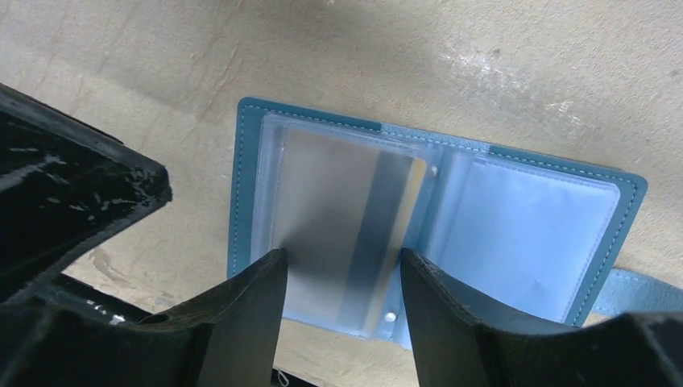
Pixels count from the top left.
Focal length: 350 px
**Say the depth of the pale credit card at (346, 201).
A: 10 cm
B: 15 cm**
B

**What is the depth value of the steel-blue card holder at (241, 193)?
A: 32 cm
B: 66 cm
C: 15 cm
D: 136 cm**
C

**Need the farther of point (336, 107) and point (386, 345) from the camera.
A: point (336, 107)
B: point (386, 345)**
B

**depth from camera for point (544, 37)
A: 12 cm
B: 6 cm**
A

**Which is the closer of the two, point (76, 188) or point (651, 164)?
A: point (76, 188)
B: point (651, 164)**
A

